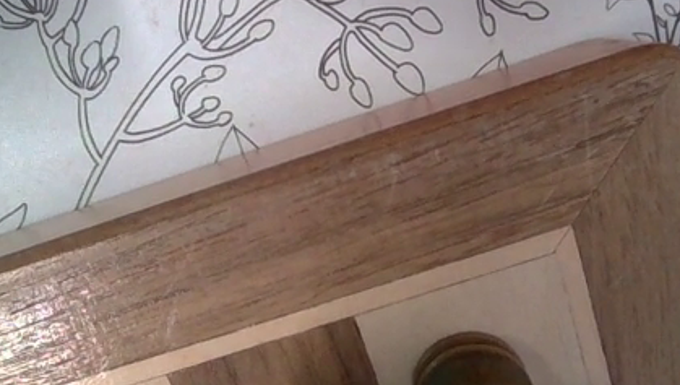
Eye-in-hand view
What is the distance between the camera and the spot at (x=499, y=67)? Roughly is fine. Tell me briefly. From the viewpoint of this photo, the spot at (x=499, y=67) is 12 centimeters away.
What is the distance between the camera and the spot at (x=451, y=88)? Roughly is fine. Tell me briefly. From the viewpoint of this photo, the spot at (x=451, y=88) is 12 centimeters away.
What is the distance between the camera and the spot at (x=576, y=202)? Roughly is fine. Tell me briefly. From the viewpoint of this photo, the spot at (x=576, y=202) is 10 centimeters away.
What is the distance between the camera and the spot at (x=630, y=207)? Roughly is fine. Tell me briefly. From the viewpoint of this photo, the spot at (x=630, y=207) is 10 centimeters away.
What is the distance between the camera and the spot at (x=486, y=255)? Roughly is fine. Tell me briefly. From the viewpoint of this photo, the spot at (x=486, y=255) is 10 centimeters away.
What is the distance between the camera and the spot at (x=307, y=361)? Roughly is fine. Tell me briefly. From the viewpoint of this photo, the spot at (x=307, y=361) is 10 centimeters away.
